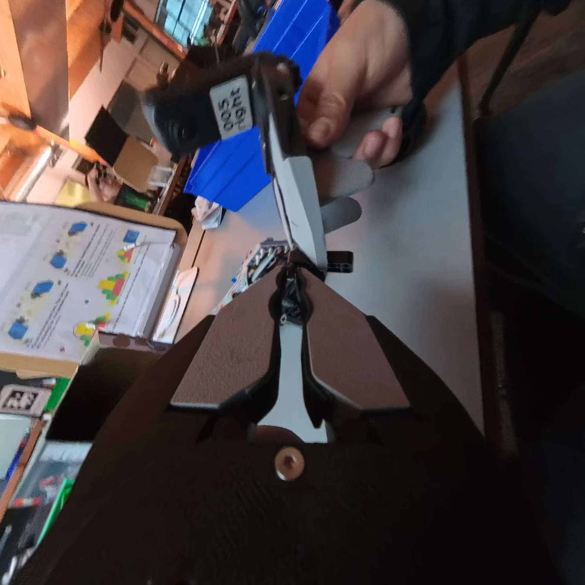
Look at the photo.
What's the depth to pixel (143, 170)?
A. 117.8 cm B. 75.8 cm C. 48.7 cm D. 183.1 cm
D
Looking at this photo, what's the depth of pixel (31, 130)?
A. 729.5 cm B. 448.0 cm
B
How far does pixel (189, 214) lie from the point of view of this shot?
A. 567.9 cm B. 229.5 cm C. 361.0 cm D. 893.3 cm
B
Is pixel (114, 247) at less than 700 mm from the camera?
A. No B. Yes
B
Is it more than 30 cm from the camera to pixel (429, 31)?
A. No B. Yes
A
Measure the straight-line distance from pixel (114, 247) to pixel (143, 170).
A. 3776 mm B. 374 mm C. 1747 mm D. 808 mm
C
